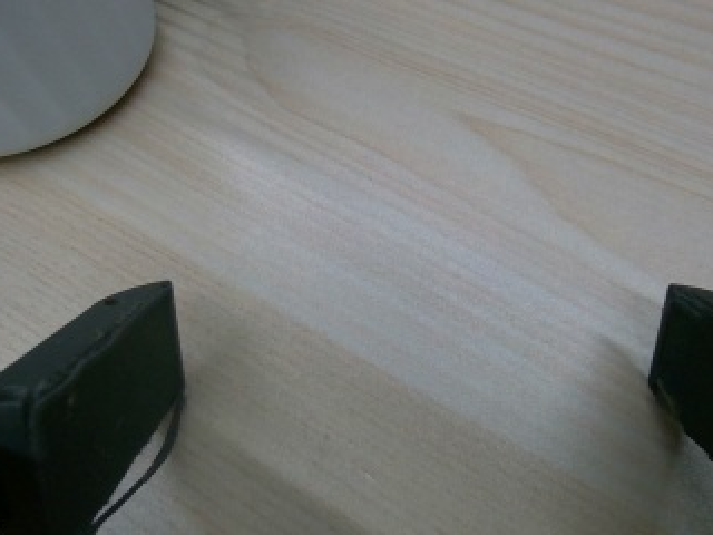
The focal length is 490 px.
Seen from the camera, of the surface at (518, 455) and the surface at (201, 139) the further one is the surface at (201, 139).
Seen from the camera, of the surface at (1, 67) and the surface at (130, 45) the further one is the surface at (130, 45).
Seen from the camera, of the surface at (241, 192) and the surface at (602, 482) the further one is the surface at (241, 192).
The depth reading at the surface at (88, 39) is 11.3cm.
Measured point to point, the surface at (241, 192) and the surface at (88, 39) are 4.9cm apart.
